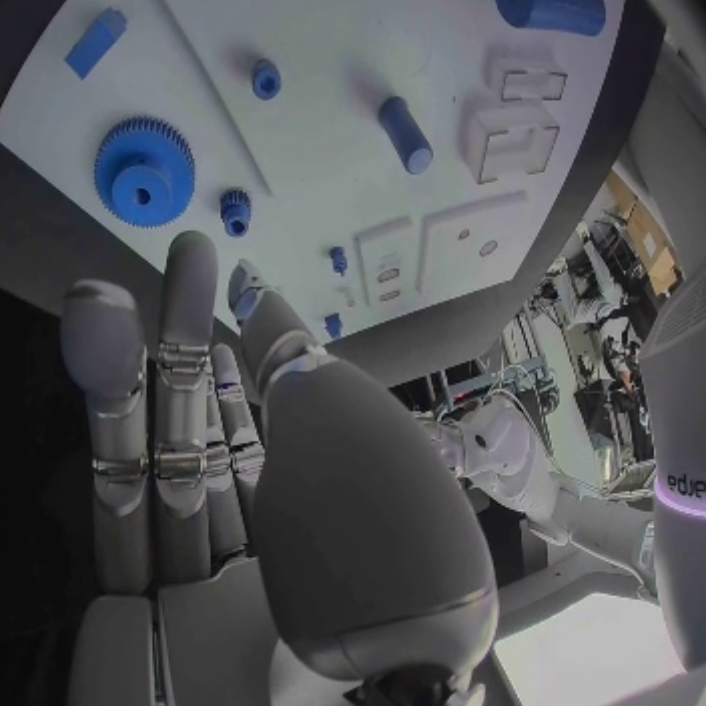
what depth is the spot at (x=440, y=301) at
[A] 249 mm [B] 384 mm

B

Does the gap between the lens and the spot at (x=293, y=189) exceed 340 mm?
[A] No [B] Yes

A

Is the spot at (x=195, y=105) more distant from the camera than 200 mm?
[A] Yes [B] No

B

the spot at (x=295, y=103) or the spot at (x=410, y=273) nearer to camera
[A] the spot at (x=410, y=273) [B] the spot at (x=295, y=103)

B

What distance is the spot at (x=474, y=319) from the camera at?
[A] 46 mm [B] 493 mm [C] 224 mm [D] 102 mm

B

